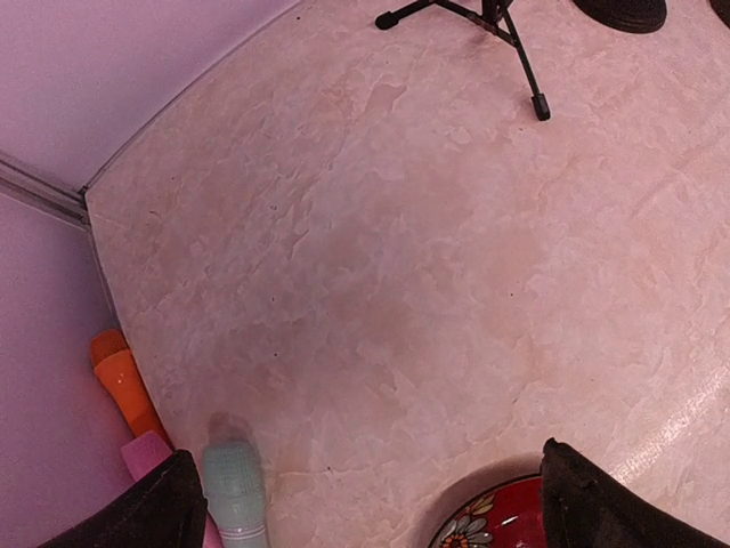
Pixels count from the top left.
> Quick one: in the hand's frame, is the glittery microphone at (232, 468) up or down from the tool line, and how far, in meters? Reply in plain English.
The gripper's vertical error to the glittery microphone at (232, 468), expressed in its own frame, is 0.147 meters down.
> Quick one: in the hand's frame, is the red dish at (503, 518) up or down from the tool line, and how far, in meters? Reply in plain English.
The gripper's vertical error to the red dish, expressed in its own frame, is 0.155 meters down.
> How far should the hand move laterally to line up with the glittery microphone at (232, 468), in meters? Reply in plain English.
The left-right offset of the glittery microphone at (232, 468) with respect to the end effector is 0.096 meters left.
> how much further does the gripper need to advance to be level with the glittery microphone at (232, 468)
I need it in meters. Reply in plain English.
To be level with the glittery microphone at (232, 468), the gripper must still advance 0.105 meters.
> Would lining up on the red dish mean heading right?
Yes.
